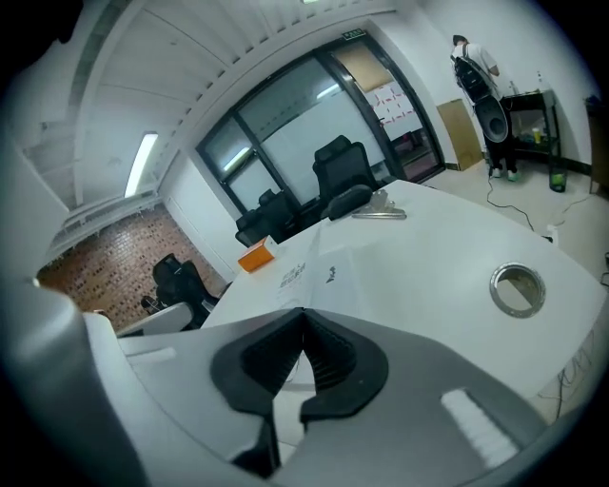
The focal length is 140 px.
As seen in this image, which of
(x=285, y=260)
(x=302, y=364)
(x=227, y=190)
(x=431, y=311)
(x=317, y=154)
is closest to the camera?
(x=431, y=311)

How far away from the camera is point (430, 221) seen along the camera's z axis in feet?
0.698

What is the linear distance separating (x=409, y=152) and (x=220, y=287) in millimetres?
4332

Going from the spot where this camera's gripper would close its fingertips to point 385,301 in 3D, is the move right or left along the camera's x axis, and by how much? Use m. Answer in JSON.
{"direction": "right", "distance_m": 0.108}

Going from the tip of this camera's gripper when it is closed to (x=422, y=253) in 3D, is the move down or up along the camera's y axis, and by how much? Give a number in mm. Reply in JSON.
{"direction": "up", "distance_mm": 32}

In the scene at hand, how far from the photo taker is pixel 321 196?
2.015 meters

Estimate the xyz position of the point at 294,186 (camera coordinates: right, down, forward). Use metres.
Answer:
(-0.171, -0.837, 2.220)

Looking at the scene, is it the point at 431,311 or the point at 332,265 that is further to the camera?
the point at 332,265

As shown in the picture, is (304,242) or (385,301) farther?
(304,242)

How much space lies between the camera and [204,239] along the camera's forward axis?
8.267 feet

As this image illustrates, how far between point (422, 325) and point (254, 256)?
0.527 metres

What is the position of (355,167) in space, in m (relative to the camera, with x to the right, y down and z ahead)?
(0.454, -0.644, 1.182)

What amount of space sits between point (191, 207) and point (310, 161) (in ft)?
7.501

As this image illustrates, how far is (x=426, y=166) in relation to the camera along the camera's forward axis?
5.775 feet

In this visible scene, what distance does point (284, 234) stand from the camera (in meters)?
1.761

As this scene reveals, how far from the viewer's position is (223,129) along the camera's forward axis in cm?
187.8

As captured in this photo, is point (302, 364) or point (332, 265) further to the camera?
point (332, 265)

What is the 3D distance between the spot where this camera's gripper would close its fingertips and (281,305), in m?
0.186

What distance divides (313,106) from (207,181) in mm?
2033

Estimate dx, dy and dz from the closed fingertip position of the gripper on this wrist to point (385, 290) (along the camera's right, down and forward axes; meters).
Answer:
(0.114, 0.016, 0.063)

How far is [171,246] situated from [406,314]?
336.9cm

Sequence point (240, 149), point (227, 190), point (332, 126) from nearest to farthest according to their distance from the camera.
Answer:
point (332, 126) < point (240, 149) < point (227, 190)

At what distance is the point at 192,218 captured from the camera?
2335 millimetres

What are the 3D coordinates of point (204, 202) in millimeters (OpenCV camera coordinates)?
(-1763, -644, 2164)

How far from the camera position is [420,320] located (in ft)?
0.374

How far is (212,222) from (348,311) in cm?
278.4

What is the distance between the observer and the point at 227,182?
2.280 m
